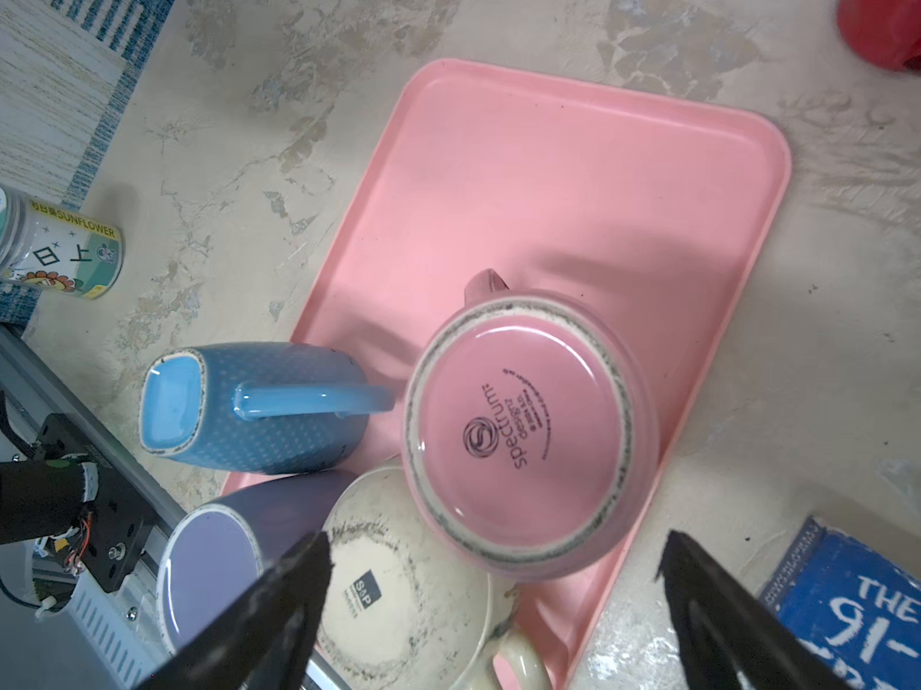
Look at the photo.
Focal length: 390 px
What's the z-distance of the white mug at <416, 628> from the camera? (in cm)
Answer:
14.8 cm
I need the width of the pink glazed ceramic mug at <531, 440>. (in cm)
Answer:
8.1 cm
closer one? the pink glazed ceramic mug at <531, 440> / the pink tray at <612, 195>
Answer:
the pink glazed ceramic mug
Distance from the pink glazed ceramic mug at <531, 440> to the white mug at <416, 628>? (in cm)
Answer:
8.8 cm
